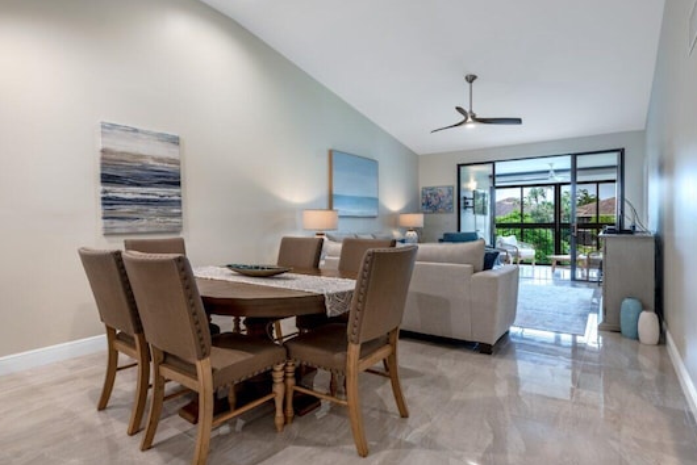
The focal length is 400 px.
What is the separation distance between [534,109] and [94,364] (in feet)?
20.2

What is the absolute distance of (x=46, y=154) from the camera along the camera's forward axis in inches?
123

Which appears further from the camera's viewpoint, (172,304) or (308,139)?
(308,139)

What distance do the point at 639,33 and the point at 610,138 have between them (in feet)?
9.96

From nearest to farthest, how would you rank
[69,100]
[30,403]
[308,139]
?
[30,403]
[69,100]
[308,139]

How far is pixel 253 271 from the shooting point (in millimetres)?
2515

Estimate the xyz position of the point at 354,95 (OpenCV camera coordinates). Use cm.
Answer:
(10, -210, 606)

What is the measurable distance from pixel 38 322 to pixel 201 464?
2.34 meters

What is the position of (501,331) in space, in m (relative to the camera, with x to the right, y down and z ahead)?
(1.27, 0.82, 3.24)

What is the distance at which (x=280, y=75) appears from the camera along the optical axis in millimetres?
5186

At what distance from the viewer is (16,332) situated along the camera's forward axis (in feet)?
9.83

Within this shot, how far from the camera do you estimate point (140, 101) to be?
3.72m

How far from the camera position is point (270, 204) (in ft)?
16.4

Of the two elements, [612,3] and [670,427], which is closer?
[670,427]

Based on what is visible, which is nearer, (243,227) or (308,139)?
(243,227)

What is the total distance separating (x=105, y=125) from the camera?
3457 millimetres

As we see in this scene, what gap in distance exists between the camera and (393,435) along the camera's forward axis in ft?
6.37

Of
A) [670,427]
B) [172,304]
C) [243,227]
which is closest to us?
[172,304]

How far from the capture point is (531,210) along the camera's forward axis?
992cm

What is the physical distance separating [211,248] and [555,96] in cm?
488

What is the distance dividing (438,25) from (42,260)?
422cm

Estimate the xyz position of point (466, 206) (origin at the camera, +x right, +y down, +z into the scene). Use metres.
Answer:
(2.43, -0.52, 8.06)

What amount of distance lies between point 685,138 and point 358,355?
2.46m
